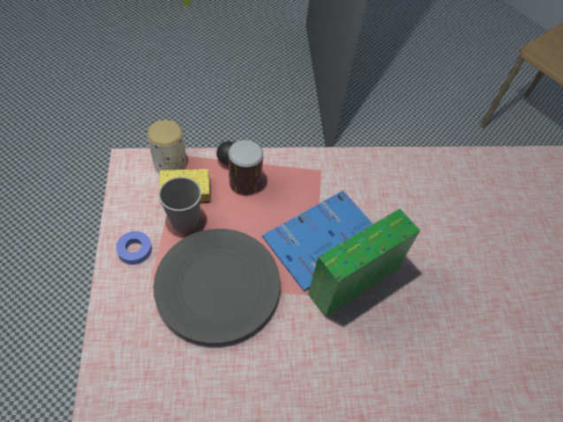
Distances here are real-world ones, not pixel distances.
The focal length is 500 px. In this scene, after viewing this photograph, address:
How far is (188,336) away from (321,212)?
390mm

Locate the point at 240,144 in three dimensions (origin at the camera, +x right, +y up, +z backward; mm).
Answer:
(-87, 141, -1064)

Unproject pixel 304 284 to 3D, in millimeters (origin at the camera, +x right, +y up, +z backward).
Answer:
(47, -148, -1004)

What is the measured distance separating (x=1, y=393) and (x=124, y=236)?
97.5cm

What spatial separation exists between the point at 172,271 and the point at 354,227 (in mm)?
396

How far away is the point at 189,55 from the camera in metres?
2.566

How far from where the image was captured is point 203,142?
2252mm

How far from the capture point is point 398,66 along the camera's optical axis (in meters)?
2.646

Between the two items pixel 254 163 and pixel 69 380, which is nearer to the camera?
pixel 254 163

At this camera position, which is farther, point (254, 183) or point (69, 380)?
point (69, 380)

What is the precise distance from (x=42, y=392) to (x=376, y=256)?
129.7 cm

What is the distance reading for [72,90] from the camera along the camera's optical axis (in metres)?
2.372

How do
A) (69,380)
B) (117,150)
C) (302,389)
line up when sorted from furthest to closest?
(69,380) → (117,150) → (302,389)

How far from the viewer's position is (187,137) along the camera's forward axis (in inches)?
89.06

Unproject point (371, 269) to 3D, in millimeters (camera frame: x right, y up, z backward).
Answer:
(167, -108, -914)

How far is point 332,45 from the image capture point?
206.5cm

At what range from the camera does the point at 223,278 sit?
1006 mm

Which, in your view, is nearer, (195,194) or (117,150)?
(195,194)

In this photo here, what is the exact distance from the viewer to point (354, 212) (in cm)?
111.0

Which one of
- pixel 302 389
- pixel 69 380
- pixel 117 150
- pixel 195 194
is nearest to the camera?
pixel 302 389

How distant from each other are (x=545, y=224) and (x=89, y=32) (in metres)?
2.375

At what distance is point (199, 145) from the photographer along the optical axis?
7.354 ft

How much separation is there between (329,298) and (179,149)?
1.508 feet
